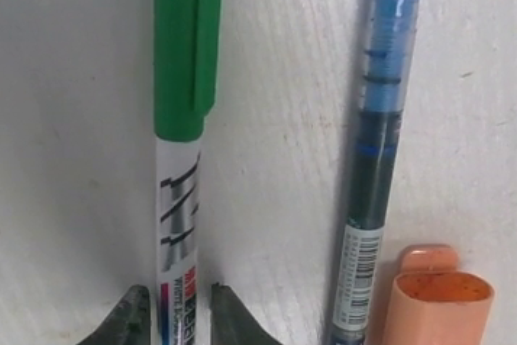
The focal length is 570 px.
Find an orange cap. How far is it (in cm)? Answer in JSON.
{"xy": [432, 337], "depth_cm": 13.7}
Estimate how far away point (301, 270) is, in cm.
14.7
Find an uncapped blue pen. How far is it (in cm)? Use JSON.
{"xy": [377, 170], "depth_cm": 12.6}
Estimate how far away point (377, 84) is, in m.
0.12
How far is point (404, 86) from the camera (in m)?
0.12
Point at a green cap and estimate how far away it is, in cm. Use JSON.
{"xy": [186, 39], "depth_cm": 11.0}
